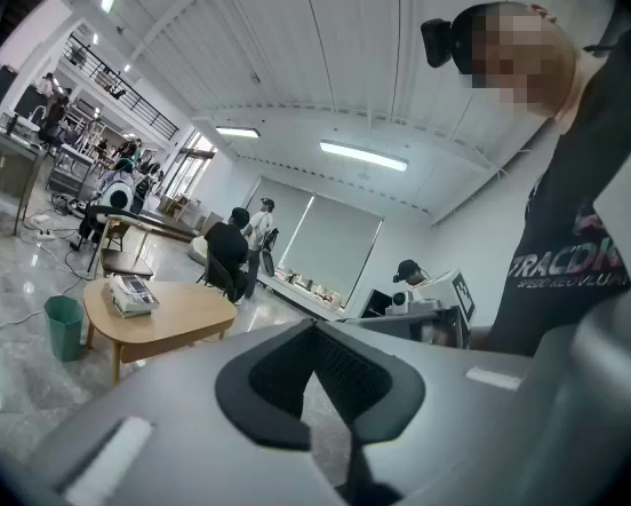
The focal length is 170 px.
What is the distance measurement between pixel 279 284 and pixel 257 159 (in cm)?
355.1

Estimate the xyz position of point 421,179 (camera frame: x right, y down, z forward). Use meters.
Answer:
(1.718, -1.158, 2.386)

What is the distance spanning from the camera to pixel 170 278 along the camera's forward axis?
1.996 m

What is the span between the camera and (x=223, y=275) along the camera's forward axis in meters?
1.656

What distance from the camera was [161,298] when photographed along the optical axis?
823 mm

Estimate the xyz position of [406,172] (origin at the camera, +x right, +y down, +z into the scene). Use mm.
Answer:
(1476, -1273, 2418)

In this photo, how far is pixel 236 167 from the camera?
4.621 meters

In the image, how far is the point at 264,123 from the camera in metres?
2.580

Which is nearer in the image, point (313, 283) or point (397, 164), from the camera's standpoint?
point (397, 164)

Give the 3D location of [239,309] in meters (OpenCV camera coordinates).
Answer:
(-1.071, 0.820, 2.298)

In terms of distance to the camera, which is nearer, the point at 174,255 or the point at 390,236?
the point at 174,255

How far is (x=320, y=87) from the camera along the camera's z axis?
1539mm

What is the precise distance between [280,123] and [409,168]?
7.463 feet

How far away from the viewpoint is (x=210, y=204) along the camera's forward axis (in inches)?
183.26

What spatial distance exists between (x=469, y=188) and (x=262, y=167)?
4733 millimetres

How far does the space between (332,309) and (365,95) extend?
3.610m

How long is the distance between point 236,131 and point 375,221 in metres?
3.429

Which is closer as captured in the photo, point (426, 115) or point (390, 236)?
point (426, 115)

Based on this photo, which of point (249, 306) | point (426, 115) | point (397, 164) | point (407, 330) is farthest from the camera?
point (249, 306)

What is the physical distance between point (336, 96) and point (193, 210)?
499.3cm

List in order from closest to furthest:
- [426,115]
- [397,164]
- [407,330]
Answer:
[407,330] → [426,115] → [397,164]

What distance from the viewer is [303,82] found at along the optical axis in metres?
1.539

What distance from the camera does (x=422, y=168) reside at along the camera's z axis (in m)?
2.162
